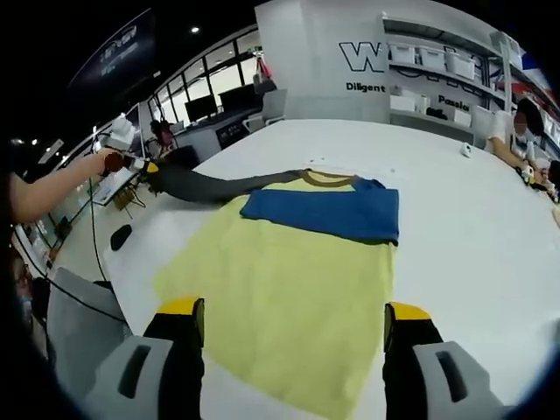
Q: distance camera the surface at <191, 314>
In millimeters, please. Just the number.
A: 76
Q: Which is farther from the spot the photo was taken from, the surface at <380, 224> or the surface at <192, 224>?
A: surface at <192, 224>
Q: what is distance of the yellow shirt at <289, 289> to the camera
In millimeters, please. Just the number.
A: 230
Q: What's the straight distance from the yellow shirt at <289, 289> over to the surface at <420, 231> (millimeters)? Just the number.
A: 238
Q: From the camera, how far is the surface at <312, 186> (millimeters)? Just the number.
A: 403
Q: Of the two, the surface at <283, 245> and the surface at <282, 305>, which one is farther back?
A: surface at <283, 245>
